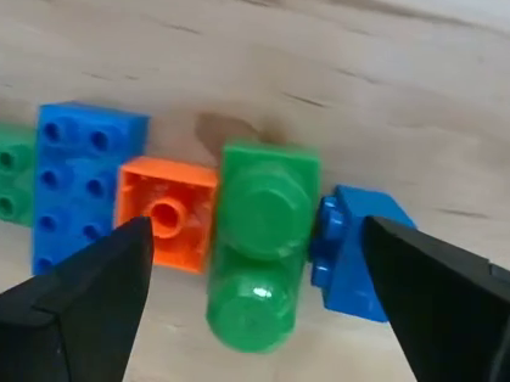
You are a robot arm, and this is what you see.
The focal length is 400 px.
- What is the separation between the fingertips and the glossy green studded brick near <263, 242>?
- It's 0.9 cm.
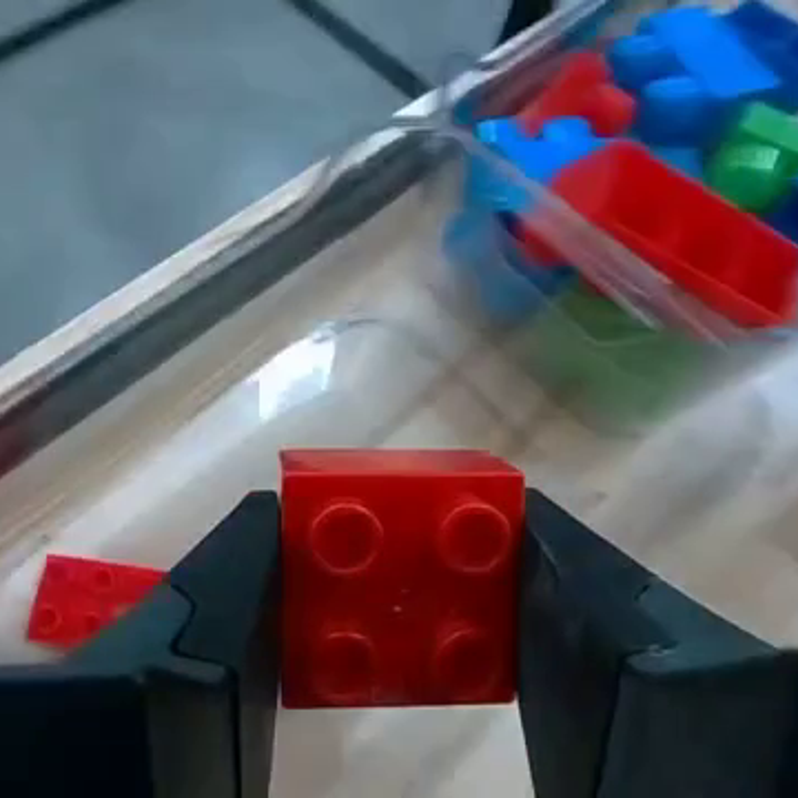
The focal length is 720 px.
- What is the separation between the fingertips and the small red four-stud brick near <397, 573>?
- It's 2.1 cm.
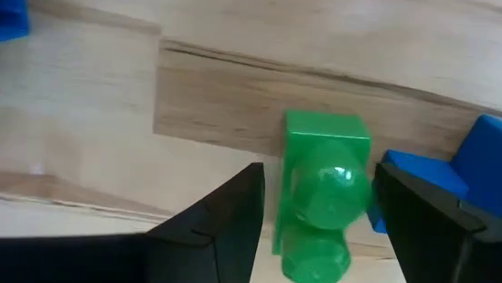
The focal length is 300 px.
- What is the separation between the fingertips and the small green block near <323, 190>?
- It's 1.5 cm.
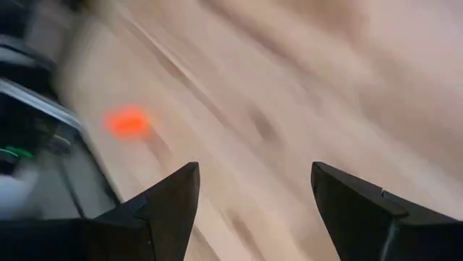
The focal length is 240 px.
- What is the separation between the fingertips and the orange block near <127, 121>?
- It's 34.1 cm.
